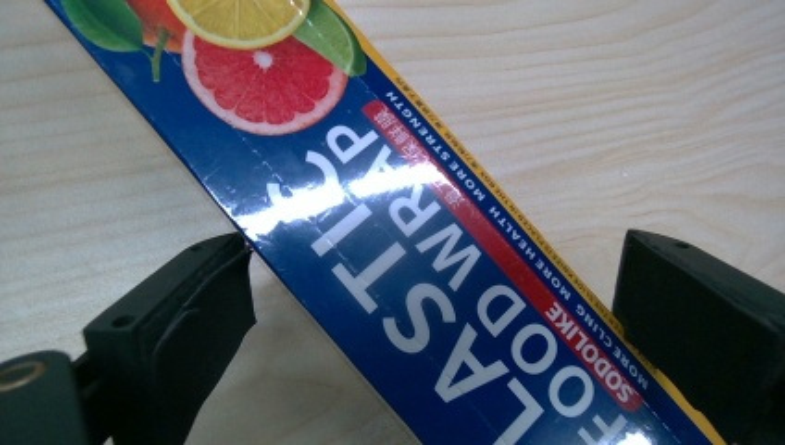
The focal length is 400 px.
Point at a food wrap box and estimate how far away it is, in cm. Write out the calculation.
Location: (473, 329)
Edge pixels: (296, 296), (464, 148)
Size in pixels = sqrt((464 - 296)^2 + (296 - 148)^2) = 224 px
Physical size: about 4.7 cm
Distance from the camera = focal length * physical size / size in pixels = 400 * 4.7 / 224 = 8.4 cm
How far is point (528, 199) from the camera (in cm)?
15.4
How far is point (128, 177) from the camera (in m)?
0.12
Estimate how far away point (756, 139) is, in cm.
19.1
